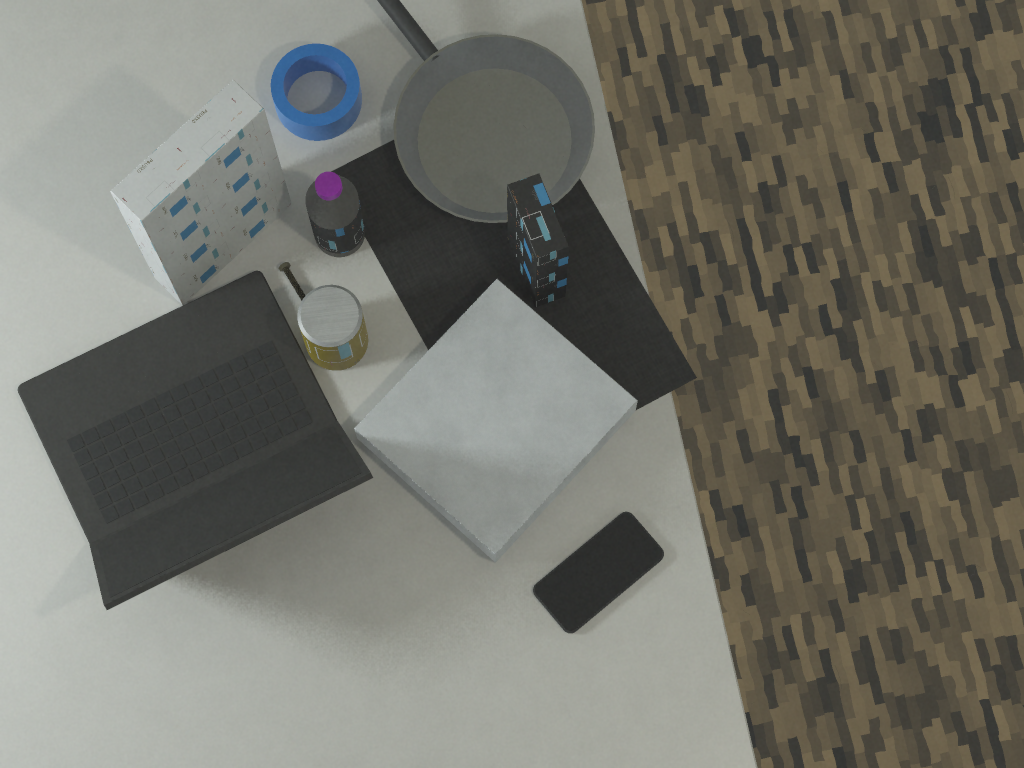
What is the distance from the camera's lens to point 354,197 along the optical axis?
8.362 feet

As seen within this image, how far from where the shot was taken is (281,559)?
2571 millimetres

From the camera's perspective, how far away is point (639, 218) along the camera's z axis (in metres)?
3.561

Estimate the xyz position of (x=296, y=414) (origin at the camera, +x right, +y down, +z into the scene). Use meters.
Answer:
(-0.251, 0.036, 2.603)

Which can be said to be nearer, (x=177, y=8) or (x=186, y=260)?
(x=186, y=260)

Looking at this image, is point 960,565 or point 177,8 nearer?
point 177,8

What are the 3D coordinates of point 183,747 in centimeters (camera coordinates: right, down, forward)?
(-37.0, 40.9, 251.6)

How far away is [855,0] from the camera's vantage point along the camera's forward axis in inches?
143.98

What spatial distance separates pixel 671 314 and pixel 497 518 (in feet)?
3.475

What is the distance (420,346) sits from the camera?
263.6 cm

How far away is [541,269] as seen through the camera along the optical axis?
2.511 m

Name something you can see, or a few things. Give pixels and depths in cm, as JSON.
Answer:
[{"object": "box", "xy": [496, 419], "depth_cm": 255.8}, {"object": "bottle", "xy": [335, 215], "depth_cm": 253.8}]

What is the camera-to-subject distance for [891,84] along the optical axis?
3.619m

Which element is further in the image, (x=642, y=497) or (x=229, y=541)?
(x=642, y=497)

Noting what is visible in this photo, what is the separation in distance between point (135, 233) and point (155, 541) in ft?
1.125

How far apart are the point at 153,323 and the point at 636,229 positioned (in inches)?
44.37

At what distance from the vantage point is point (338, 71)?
2.703 m

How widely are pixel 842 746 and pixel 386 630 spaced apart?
3.455 ft
